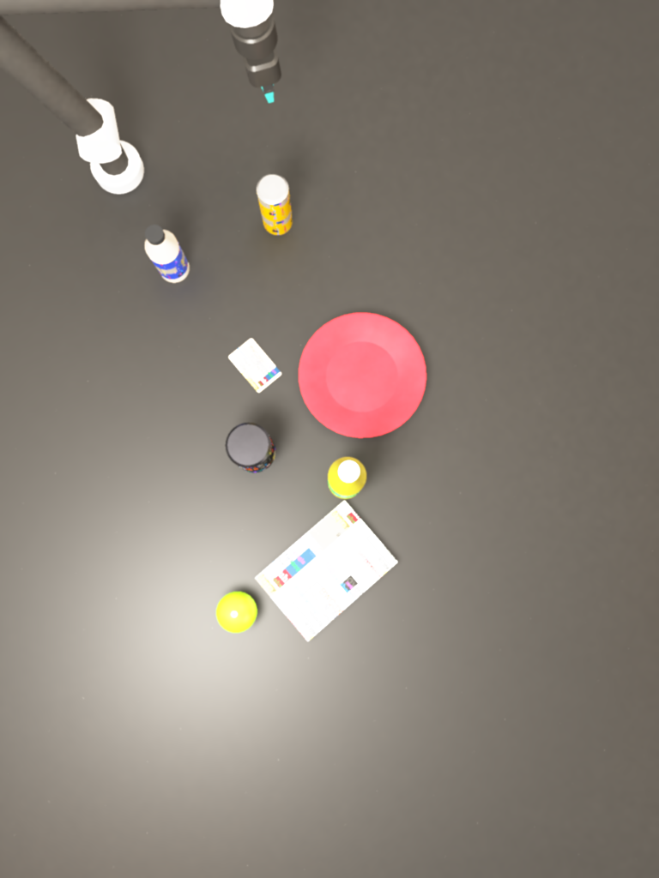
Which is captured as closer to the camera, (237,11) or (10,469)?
(237,11)

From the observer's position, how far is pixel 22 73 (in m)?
0.983

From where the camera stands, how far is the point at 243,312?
50.76 inches

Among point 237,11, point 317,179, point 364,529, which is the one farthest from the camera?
point 317,179

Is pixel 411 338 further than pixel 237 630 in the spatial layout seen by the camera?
Yes

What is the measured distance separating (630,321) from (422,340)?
0.378m

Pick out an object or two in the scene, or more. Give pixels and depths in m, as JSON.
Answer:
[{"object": "bottle", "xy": [347, 478], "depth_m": 1.021}]

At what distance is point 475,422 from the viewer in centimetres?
126.5

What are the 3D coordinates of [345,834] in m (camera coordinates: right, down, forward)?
(0.026, 0.654, 1.179)

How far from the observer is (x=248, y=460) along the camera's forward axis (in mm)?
1145

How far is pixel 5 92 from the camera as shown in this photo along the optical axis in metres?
1.342

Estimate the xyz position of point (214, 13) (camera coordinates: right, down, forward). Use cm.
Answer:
(-22.1, -81.4, 136.3)

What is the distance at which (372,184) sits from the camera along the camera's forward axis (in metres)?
1.320

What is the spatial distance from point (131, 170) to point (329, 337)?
0.468 metres

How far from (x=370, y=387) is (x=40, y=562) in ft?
2.127

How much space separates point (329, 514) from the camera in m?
1.231

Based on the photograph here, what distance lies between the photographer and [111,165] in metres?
1.251

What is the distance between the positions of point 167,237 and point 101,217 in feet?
0.726
